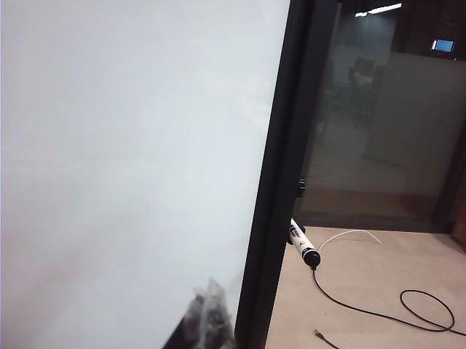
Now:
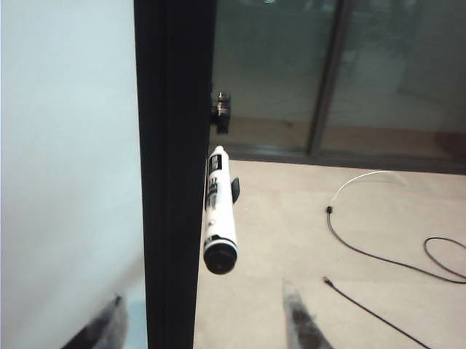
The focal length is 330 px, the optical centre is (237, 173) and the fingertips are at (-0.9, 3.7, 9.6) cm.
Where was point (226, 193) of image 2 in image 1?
[300, 230]
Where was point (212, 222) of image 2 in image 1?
[303, 243]
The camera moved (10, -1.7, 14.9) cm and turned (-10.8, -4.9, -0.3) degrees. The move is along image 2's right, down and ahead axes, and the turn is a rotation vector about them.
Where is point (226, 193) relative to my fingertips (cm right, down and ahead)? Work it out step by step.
Match in image 1: (300, 230)
Lens distortion: small
Without the rotation = (300, 230) rotated by (10.8, 4.9, 0.3) degrees = (329, 168)
Disparity in x = 329 - 226 = 103 px
Pixels from centre = 329 - 237 = 92 px
Depth = (focal length * move right - pixels from centre * move ahead) / disparity = (330 * 10 - 92 * 14.9) / 103 = (3300 - 1370.8) / 103 = 1929.2 / 103 = 18.7 cm
Right of the camera = (x - centre x) * depth / focal length = (226 - 237) * 18.7 / 330 = -0.6 cm
Down from the camera = (y - centre y) * depth / focal length = (193 - 173) * 18.7 / 330 = 1.1 cm
From the fingertips = (right, down, depth) - fingertips = (-0.6, 1.1, 18.7) - (-0.9, 3.7, 9.6) = (0.3, -2.6, 9.1) cm
Would closing now pinch that exact spot? no
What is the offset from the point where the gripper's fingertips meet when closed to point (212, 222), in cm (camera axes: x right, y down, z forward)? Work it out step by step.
Match in image 1: (303, 243)
Lens distortion: small
Without the rotation = (303, 243) rotated by (10.8, 4.9, 0.3) degrees = (331, 181)
Disparity in x = 331 - 212 = 119 px
Pixels from centre = 331 - 237 = 94 px
Depth = (focal length * move right - pixels from centre * move ahead) / disparity = (330 * 10 - 94 * 14.9) / 119 = (3300 - 1400.6) / 119 = 1899.4 / 119 = 16.0 cm
Right of the camera = (x - centre x) * depth / focal length = (212 - 237) * 16.0 / 330 = -1.2 cm
Down from the camera = (y - centre y) * depth / focal length = (222 - 173) * 16.0 / 330 = 2.4 cm
From the fingertips = (right, down, depth) - fingertips = (-1.2, 2.4, 16.0) - (-0.9, 3.7, 9.6) = (-0.3, -1.3, 6.4) cm
Would closing now pinch that exact spot? no
